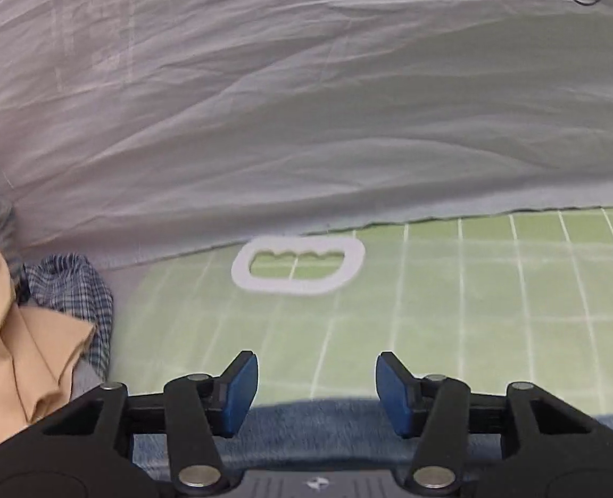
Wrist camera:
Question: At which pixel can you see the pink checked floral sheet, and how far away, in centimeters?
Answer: I can't tell, because I don't see any pink checked floral sheet.

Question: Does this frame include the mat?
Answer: yes

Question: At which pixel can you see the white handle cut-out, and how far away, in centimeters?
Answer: [299, 266], 27.6 centimeters

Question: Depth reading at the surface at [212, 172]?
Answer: The camera is 28.8 centimeters from the surface at [212, 172].

